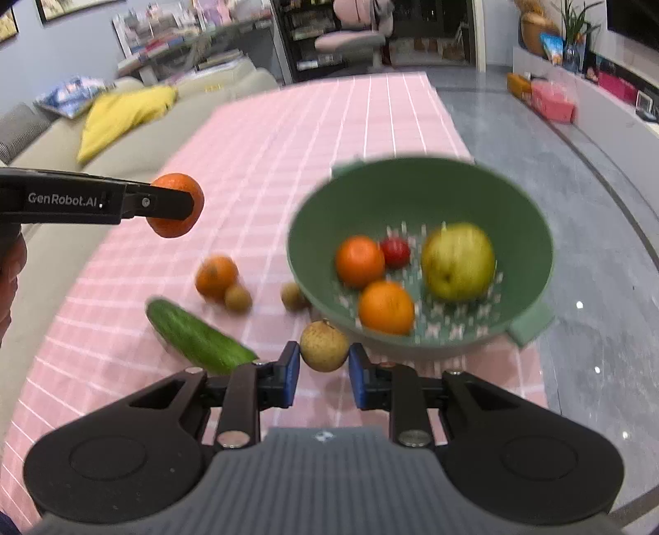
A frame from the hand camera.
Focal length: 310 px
Suppose a calibration error shifted a marker from the small brown fruit at column 324, row 346 to the yellow-green pear. In which direction is the shift, right or left?
right
If told to leave out the narrower object, which of the yellow-green pear or the small brown fruit at column 324, row 346 would you keep?
the yellow-green pear
In a horizontally mirrored copy of this shot, the small brown fruit at column 324, row 346 sits on which side of the cucumber, right or left?
left
With pixel x growing to the right, is the x of the yellow-green pear minus the x of the cucumber positive or negative?
positive
If the camera's far clipping plane were pulled steadily inward, which of the cucumber or the small brown fruit at column 324, row 346 would get clipped first?
the cucumber
